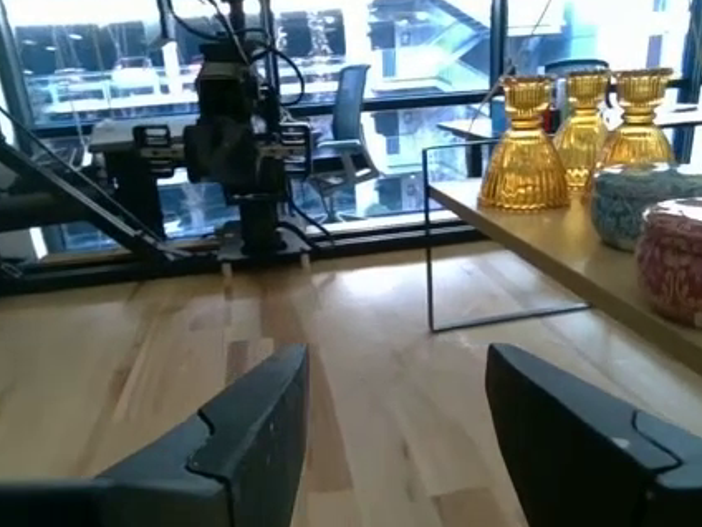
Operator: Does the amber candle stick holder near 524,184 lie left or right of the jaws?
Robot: right
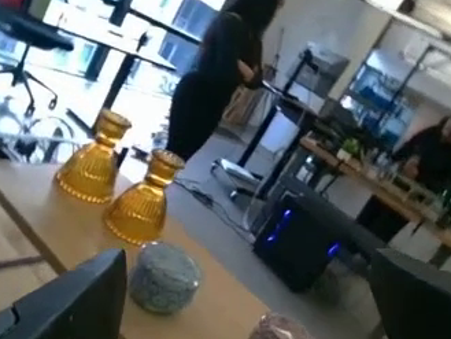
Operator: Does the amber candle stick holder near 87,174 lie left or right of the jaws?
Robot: left
